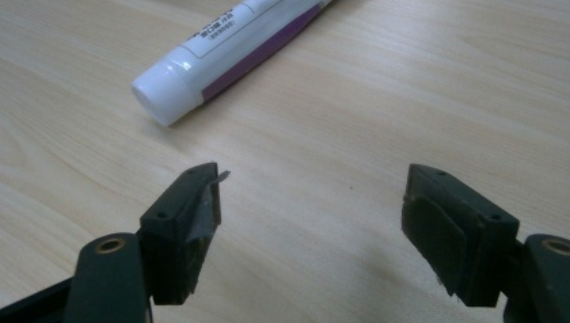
**How far from the camera would you say the point at column 276, row 78 is?**
Looking through the camera, the point at column 276, row 78 is about 18 cm away.

**the point at column 299, row 110 vs the point at column 403, row 26, which is further away**
Comparing the point at column 403, row 26 and the point at column 299, row 110, the more distant object is the point at column 403, row 26.

**Along the viewing direction, how far away is the toothpaste tube @ column 230, row 45?**
The depth of the toothpaste tube @ column 230, row 45 is 16 cm.

**I'd like the distance from the camera to the point at column 98, row 126.**
The camera sees the point at column 98, row 126 at a depth of 17 cm.

